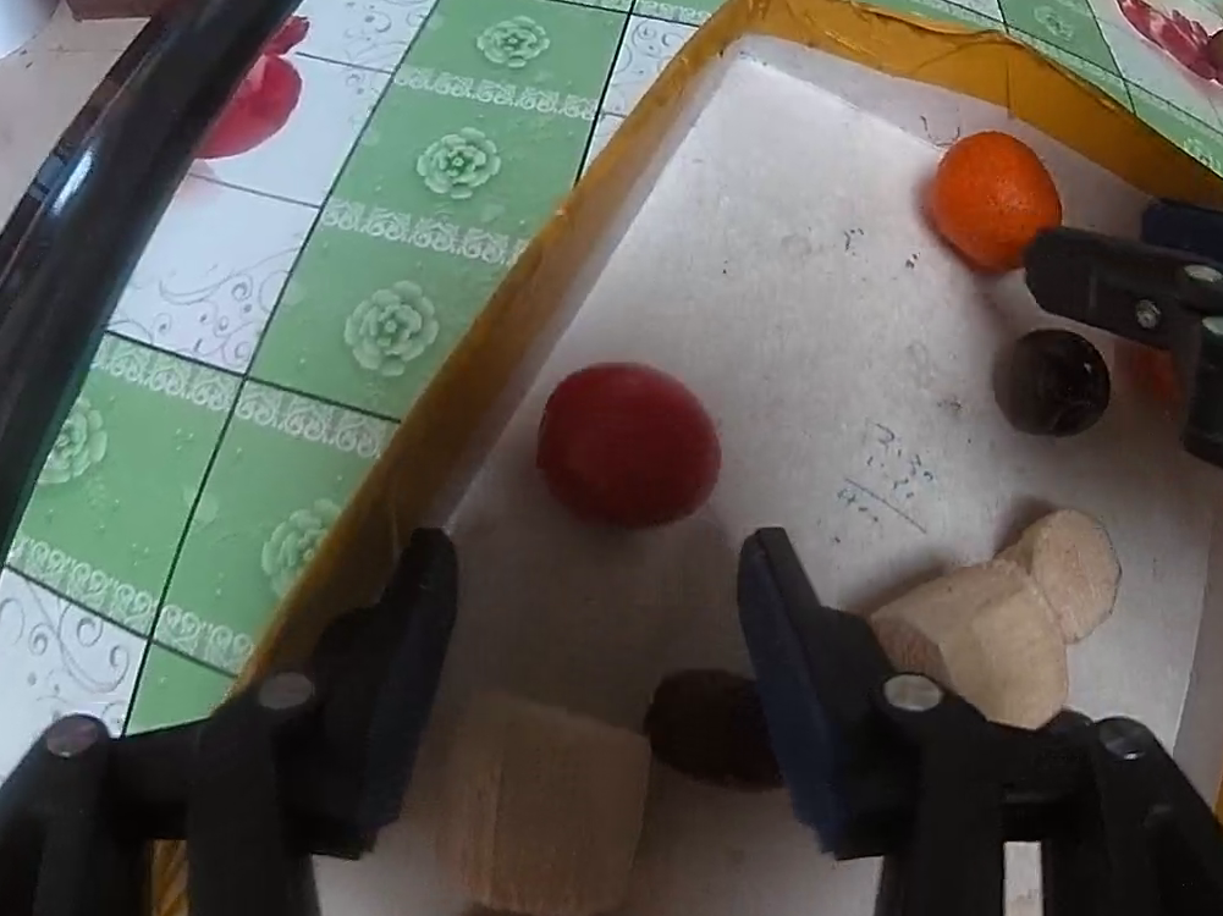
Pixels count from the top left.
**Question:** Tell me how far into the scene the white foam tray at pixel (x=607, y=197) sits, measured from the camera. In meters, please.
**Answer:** Depth: 0.145 meters.

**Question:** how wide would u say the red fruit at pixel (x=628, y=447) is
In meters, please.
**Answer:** It's about 0.032 meters across.

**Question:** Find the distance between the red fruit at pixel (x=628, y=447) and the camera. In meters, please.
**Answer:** 0.121 meters from the camera.

